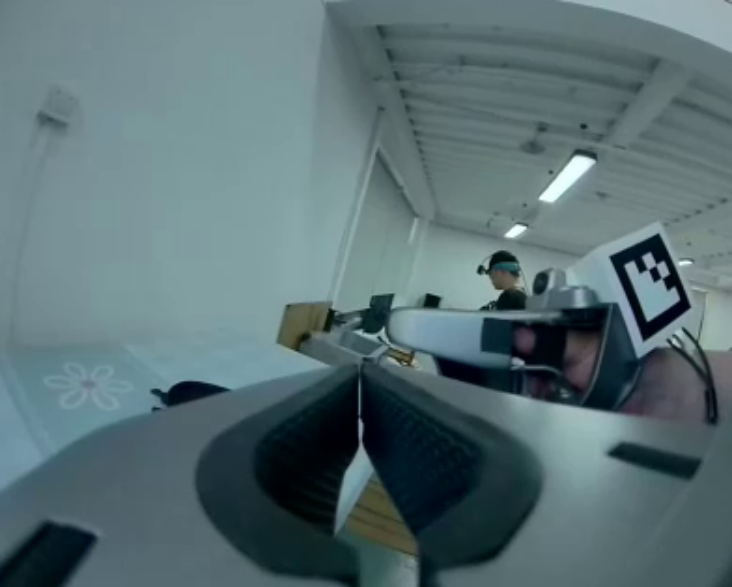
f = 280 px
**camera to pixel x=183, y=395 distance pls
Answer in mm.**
455

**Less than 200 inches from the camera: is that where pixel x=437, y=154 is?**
Yes

